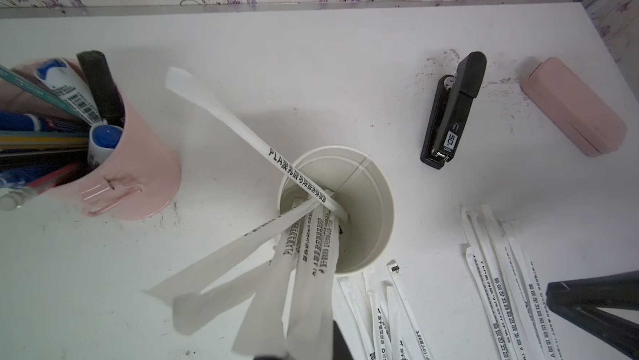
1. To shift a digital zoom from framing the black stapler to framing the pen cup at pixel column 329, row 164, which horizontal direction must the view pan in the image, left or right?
Left
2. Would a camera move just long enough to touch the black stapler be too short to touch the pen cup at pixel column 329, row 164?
No
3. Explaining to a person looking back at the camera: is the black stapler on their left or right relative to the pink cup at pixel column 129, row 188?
Left
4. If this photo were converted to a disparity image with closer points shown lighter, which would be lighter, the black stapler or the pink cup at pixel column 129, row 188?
The pink cup
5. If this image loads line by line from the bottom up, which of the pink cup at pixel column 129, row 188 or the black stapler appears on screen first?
The pink cup
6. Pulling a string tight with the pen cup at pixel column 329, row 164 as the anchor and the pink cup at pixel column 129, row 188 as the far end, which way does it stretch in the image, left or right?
Left
